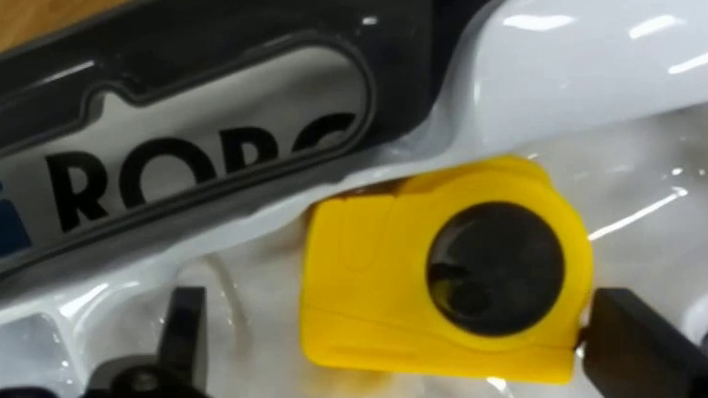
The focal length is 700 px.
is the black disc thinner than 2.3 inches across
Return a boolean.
True
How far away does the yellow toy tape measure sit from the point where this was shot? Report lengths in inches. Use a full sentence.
Along the camera's viewing axis, the yellow toy tape measure is 6.3 inches out.
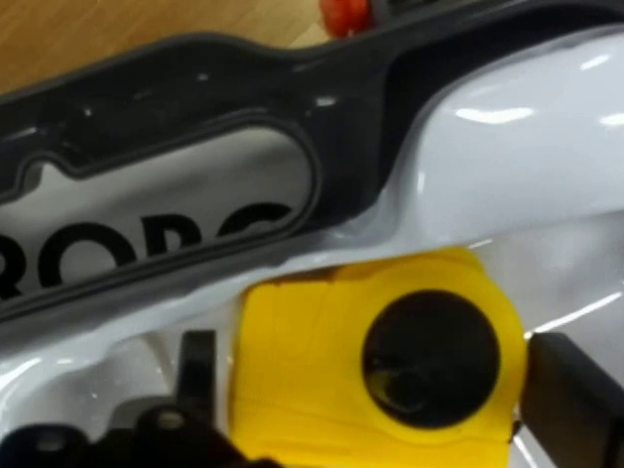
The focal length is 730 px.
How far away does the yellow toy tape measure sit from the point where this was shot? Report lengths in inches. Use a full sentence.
Along the camera's viewing axis, the yellow toy tape measure is 6.3 inches out.
